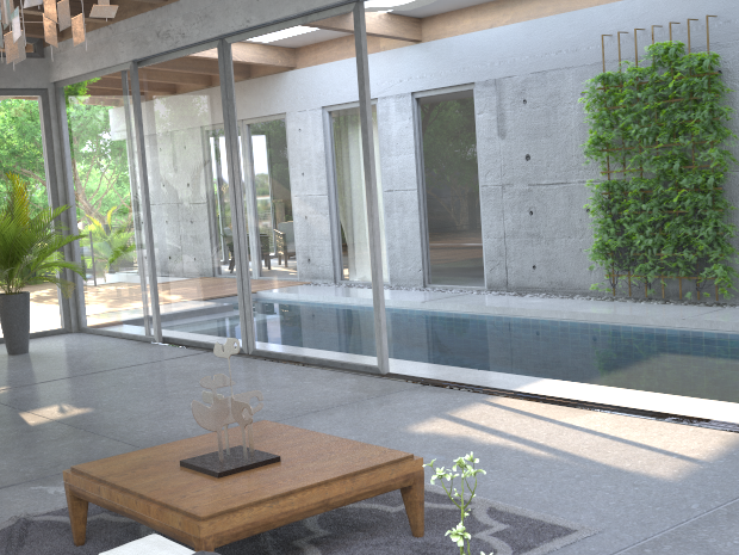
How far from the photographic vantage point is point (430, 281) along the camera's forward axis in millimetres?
13563

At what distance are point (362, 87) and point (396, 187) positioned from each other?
19.9 feet

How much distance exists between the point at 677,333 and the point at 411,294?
14.3 feet

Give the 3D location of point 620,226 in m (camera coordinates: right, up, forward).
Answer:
(2.58, 0.53, 10.90)

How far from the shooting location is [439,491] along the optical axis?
4.87 metres

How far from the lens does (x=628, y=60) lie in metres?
10.8

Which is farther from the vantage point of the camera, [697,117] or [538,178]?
[538,178]

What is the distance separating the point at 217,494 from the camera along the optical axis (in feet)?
12.7

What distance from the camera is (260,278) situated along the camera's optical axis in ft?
29.6

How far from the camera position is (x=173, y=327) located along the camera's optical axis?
10273 millimetres

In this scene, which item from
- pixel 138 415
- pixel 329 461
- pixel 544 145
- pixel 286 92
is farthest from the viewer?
pixel 544 145

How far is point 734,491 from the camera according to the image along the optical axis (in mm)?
4615

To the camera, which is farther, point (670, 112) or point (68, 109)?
point (68, 109)

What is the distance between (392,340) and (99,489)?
19.3ft

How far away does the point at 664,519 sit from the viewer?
431 cm

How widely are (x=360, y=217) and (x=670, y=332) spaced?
3174mm

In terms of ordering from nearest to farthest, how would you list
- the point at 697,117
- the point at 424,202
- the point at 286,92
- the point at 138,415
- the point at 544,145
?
the point at 138,415 → the point at 286,92 → the point at 697,117 → the point at 544,145 → the point at 424,202

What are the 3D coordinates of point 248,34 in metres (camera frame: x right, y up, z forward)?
(-1.00, 2.00, 8.73)

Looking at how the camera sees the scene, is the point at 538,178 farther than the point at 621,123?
Yes

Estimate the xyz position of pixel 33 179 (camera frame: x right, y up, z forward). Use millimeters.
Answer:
(-3639, 1059, 11427)

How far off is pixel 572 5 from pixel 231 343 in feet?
27.3

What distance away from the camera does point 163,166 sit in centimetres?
1005

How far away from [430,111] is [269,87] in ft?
16.1
